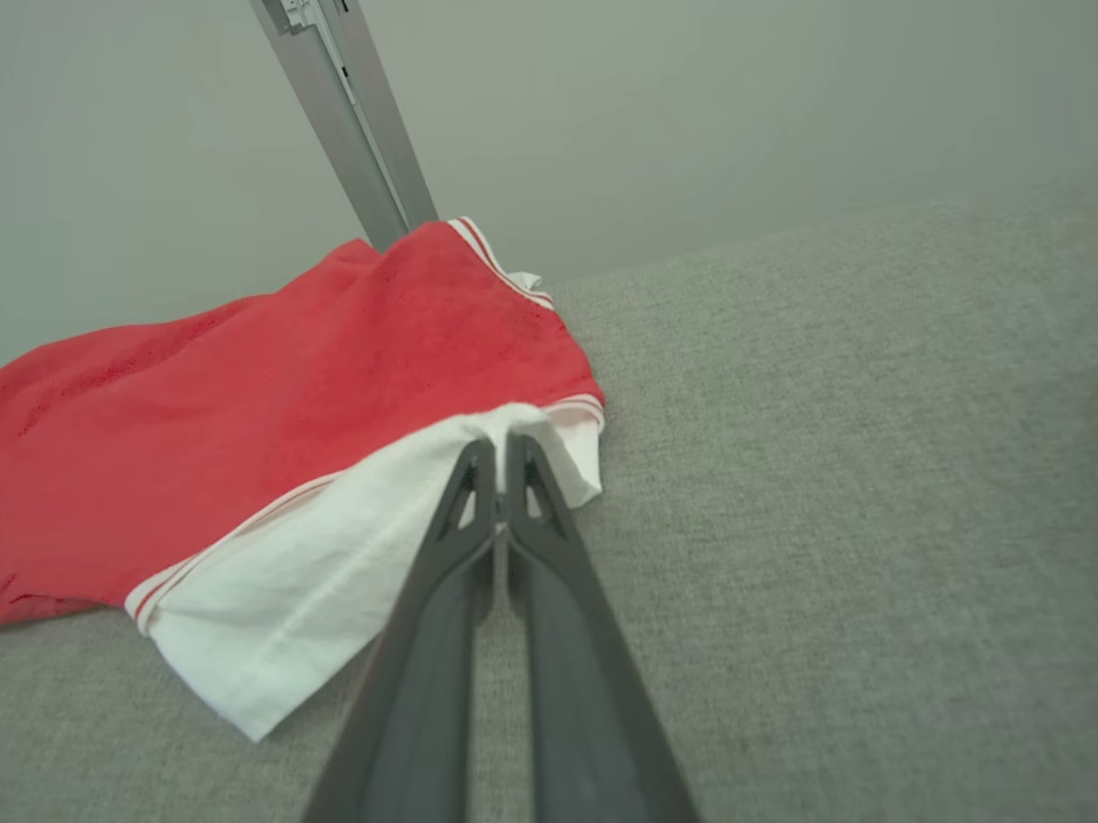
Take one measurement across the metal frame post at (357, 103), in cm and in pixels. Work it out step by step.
Actual span ≈ 7.6 cm
Edge pixels: (313, 126), (389, 88)
Span in the image = √((389 − 313)² + (126 − 88)²) = 85 px
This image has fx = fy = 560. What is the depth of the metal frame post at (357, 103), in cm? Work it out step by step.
Depth = focal length × actual span / span in the image = 560 × 7.6 / 85 = 50.1 cm
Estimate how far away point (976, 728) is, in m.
0.109
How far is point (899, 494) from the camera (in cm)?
14.7
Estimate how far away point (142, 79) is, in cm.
46.7
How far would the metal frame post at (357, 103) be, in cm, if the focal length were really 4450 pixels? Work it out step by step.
Depth = focal length × actual span / span in the image = 4450 × 7.6 / 85 = 397.9 cm
